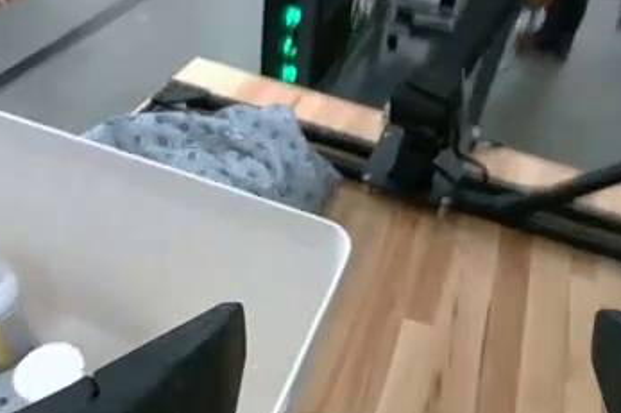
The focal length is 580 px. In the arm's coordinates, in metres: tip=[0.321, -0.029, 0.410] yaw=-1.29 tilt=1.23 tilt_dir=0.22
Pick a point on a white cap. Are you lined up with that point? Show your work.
White cap: at (47, 374)
Spot straight below the gripper: below the image
Offset right in the image ≈ -0.192 m
Offset up in the image ≈ 0.176 m
Image right, in the arm's axes = (cos(yaw), sin(yaw)) = (cos(-1.29), sin(-1.29)) = (0.277, -0.961)
Image up, in the arm's axes = (-sin(yaw), cos(yaw)) = (0.961, 0.277)
Move = offset right × image right + offset up × image up = -0.192 × (0.277, -0.961) + 0.176 × (0.961, 0.277) = (0.116, 0.233) m
Target = tip + move = (0.321, -0.029) + (0.116, 0.233) = (0.437, 0.204) m
Length of the move = √(0.116² + 0.233²) = 0.260 m
Lined up (within 0.02 m)? 0.260 ≥ 0.02, so no
